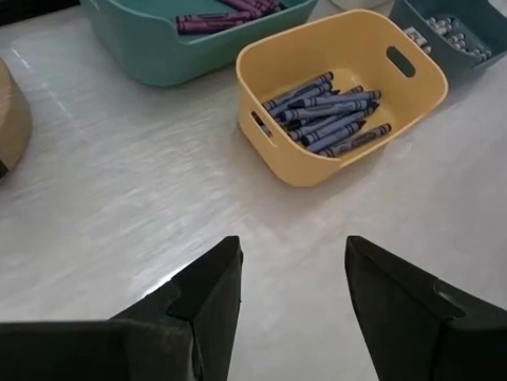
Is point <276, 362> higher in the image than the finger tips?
nope
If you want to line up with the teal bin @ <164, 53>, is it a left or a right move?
left
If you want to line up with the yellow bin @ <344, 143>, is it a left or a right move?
right
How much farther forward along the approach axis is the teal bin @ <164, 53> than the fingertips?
6.5 inches
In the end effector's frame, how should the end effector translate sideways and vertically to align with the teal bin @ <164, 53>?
3.1 inches to the left and 2.6 inches up
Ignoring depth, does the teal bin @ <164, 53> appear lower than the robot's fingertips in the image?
nope
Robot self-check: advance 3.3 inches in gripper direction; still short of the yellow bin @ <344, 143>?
yep
